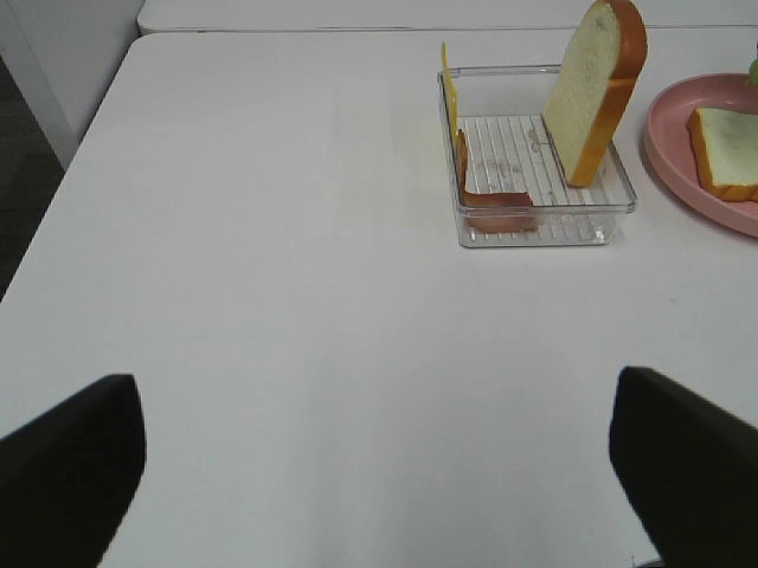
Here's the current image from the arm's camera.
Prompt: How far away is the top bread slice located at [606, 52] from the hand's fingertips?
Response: 41.5 centimetres.

